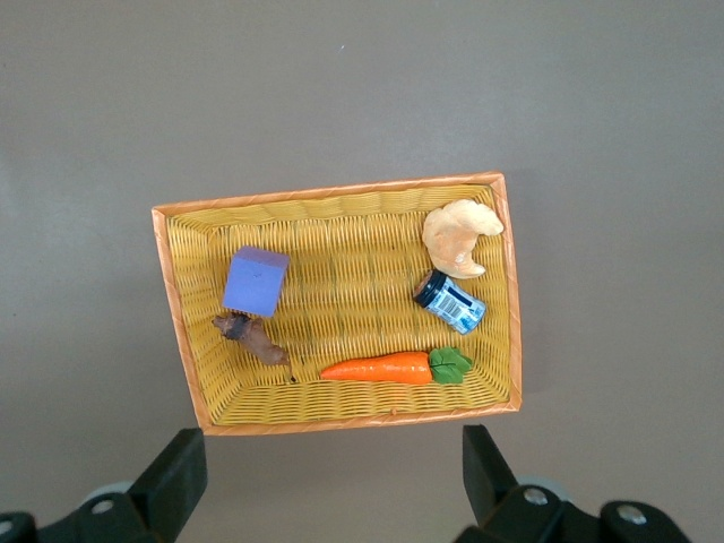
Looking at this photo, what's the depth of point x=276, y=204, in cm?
48.7 cm
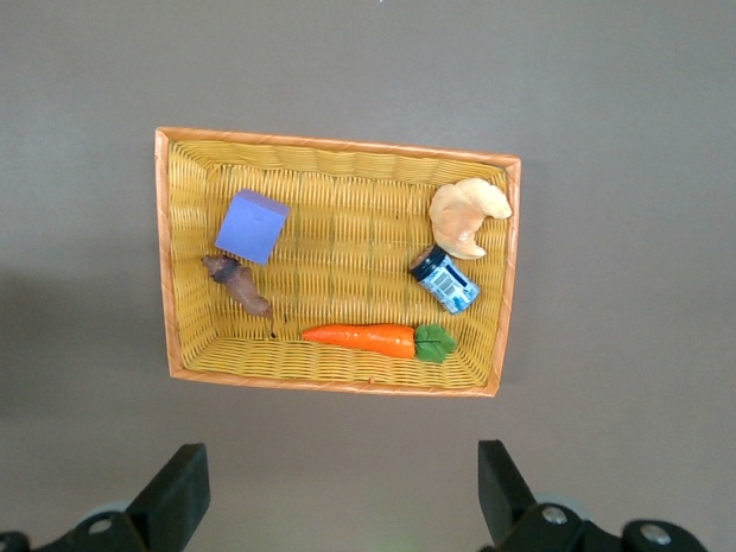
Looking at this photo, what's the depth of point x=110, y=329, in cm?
59.5 cm
